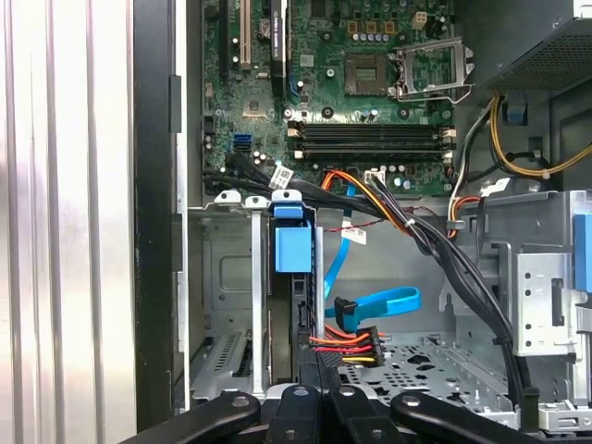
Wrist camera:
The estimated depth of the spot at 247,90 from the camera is 354 millimeters.
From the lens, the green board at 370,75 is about 358 millimeters away.
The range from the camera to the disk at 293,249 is 213 millimeters.
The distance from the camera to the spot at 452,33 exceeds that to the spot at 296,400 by 257 millimeters.
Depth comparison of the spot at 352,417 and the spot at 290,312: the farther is the spot at 290,312.
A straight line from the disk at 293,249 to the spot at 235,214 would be 91 millimeters long.
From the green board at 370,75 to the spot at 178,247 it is 263 millimeters.
